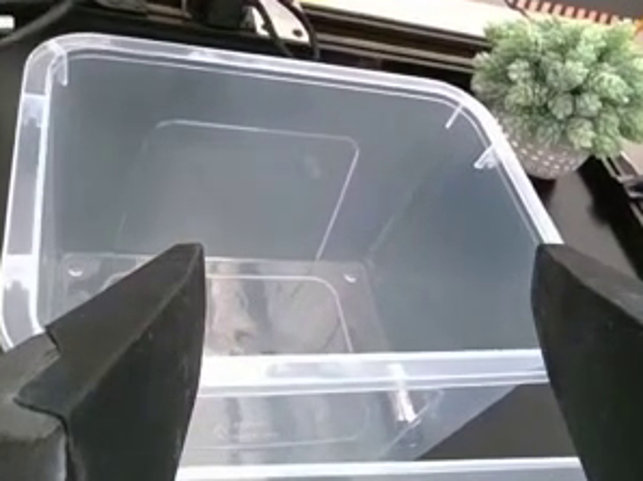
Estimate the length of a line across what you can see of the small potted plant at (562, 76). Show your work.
Physical size ≈ 12.4 cm
Edge pixels: (538, 15), (593, 154)
Apparent size = sqrt((593 - 538)^2 + (154 - 15)^2) = 149 px
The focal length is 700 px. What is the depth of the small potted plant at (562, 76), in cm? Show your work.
Depth = focal length * physical size / apparent size = 700 * 12.4 / 149 = 58.3 cm
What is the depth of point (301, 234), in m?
0.446
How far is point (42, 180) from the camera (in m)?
0.274
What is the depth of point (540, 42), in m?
0.569
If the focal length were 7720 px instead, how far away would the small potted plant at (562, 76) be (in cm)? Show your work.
Depth = focal length * physical size / apparent size = 7720 * 12.4 / 149 = 642.5 cm
